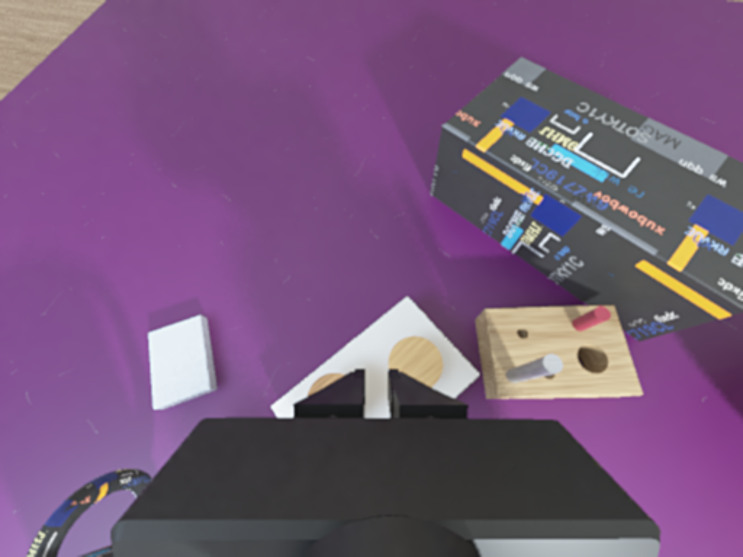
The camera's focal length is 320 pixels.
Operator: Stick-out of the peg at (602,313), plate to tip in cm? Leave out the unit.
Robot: 2.6
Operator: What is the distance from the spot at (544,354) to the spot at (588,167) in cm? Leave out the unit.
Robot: 11.9
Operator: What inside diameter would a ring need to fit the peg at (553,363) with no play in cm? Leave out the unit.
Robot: 0.9
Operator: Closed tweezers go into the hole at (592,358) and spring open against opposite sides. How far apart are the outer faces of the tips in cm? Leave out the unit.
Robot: 1.8
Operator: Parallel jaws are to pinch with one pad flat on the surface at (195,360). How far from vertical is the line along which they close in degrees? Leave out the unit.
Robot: 0
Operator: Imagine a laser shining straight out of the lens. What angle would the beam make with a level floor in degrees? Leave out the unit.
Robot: 67
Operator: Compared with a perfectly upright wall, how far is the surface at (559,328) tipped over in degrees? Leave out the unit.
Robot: 90
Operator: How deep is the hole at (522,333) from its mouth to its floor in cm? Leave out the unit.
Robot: 1.0
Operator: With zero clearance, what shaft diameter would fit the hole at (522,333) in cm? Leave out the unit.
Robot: 0.7
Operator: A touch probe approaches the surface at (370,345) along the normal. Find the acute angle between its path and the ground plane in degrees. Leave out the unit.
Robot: 90
